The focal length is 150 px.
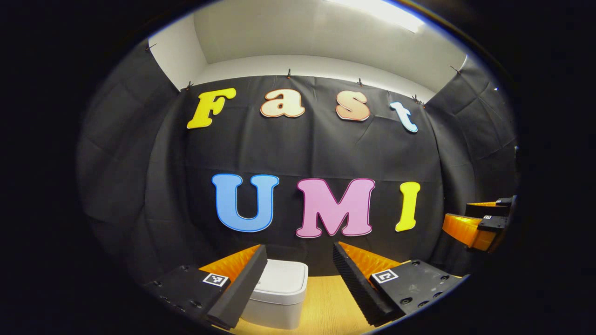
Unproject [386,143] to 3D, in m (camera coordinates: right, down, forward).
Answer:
(0.453, -0.169, 0.650)

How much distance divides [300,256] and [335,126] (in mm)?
731

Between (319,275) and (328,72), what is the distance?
4.742 feet

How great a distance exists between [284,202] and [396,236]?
614mm

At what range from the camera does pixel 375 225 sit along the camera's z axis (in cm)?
59.5

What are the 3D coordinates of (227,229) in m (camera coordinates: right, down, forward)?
(-0.355, 0.323, 0.637)

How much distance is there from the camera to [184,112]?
0.73 meters

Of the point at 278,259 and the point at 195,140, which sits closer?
the point at 278,259

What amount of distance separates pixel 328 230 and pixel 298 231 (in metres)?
0.14

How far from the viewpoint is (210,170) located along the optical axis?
2.201 ft

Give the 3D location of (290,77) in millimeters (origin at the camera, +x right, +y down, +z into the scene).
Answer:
(-48, -675, 745)

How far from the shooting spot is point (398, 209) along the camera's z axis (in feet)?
1.95

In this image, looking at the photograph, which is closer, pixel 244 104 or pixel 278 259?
pixel 278 259

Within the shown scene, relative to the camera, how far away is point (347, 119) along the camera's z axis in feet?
2.24

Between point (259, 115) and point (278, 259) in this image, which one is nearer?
point (278, 259)

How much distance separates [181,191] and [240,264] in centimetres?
85.1

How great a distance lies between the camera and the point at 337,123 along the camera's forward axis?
0.68 metres

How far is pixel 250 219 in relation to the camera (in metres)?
0.63

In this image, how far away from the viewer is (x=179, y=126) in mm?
699

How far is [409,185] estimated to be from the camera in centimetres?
60.2

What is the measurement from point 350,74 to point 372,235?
47.12 inches
